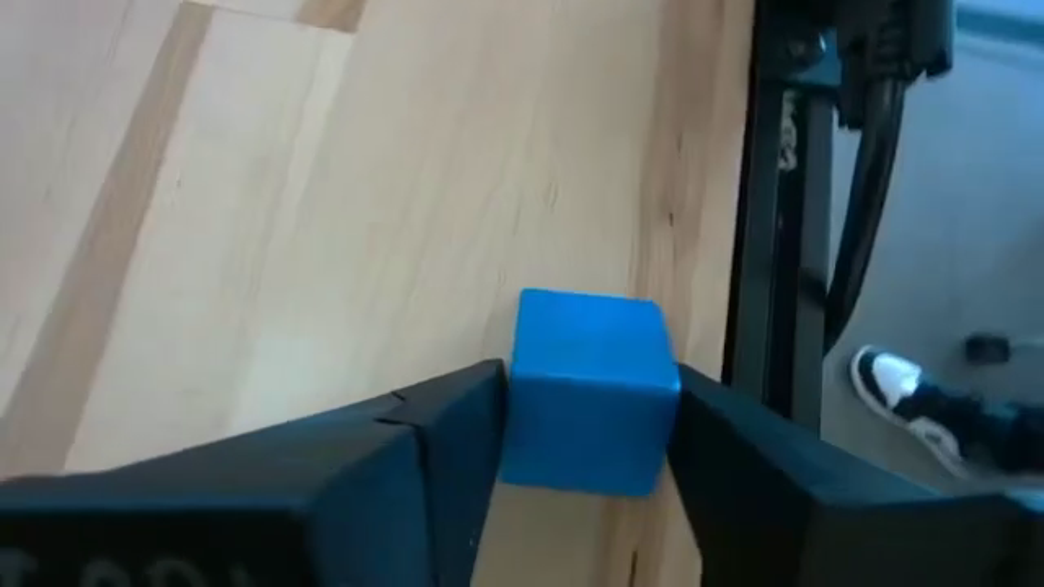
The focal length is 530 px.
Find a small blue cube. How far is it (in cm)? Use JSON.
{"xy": [591, 388], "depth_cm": 8.3}
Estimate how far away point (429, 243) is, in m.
0.101
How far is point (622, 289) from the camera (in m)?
0.100
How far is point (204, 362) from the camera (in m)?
0.096
